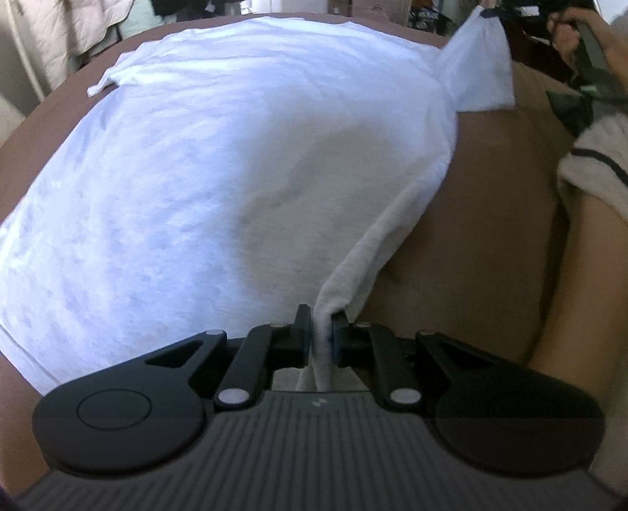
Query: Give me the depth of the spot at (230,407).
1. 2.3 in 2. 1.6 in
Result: 1. 2.3 in
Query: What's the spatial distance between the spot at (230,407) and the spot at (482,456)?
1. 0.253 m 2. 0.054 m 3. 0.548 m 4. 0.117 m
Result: 2. 0.054 m
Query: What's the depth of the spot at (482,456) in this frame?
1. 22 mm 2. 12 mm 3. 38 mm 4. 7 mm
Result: 3. 38 mm
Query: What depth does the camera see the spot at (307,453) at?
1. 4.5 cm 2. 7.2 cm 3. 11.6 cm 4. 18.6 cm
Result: 1. 4.5 cm
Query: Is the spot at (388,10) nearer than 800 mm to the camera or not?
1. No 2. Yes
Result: 1. No
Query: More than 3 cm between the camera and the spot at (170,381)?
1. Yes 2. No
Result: 1. Yes
